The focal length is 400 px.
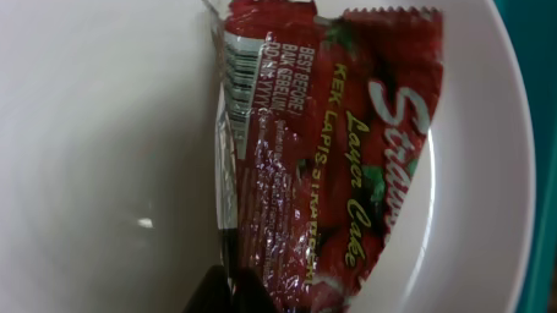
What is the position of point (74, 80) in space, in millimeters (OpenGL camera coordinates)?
(-57, 21, -105)

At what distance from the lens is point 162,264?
0.108 m

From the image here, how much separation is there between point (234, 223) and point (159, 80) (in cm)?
4.6

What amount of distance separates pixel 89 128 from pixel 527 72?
127 millimetres

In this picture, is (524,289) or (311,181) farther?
(524,289)

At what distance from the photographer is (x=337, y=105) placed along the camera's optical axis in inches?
3.93

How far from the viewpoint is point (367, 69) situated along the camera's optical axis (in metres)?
0.102

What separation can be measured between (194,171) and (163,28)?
4.2cm

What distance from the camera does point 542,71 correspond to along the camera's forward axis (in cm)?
12.2

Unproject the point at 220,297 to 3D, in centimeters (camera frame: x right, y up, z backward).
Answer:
(-1.1, -2.7, -7.7)

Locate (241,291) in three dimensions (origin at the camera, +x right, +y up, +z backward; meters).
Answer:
(-0.007, -0.026, -0.078)

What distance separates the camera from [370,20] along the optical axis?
103mm

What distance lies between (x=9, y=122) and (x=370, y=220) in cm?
10.1

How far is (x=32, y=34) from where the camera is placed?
0.336ft

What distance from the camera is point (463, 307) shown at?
0.358 ft

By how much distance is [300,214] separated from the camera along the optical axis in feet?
0.317

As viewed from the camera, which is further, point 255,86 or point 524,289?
point 524,289

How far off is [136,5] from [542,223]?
128 millimetres

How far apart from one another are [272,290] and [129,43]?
0.076 metres

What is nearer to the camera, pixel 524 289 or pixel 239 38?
pixel 239 38

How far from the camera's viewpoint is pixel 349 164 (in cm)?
10.1
